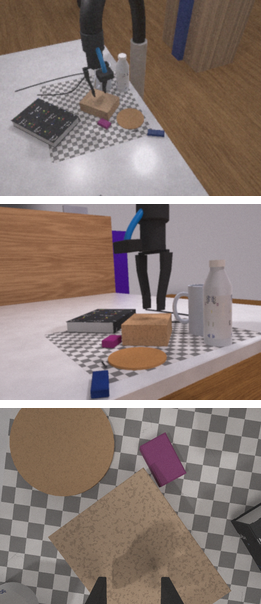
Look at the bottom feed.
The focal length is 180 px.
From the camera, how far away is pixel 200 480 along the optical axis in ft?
0.605

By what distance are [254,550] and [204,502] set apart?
0.211 feet

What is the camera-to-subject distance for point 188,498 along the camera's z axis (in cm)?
18.5

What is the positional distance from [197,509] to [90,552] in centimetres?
11.3

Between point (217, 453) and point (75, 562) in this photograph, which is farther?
point (217, 453)

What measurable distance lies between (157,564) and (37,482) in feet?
0.454

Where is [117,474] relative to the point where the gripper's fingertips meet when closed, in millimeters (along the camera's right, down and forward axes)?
(-16, -91, 59)

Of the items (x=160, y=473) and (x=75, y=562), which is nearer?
(x=75, y=562)

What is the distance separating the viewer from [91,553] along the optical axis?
0.471ft

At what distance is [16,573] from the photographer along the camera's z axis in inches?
7.51

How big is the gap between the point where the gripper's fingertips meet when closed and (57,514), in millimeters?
110

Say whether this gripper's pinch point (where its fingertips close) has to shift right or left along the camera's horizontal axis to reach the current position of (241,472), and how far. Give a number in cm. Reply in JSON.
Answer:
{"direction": "right", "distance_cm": 10.9}

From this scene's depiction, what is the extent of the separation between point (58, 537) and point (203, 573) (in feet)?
0.384

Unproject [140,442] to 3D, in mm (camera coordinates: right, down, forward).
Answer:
(10, -64, 182)

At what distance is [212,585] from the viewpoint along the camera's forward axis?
0.145m

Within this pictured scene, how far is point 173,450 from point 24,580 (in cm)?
19.9

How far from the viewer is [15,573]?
0.626 ft

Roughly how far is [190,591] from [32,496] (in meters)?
0.171

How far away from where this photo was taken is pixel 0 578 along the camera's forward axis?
19.1 cm

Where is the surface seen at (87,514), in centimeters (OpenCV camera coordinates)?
(-3.4, 0.6, 14.2)

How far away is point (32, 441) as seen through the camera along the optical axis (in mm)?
179

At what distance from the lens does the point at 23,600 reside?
0.176 metres

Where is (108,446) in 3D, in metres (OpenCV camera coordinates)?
(-0.022, -0.058, 0.179)
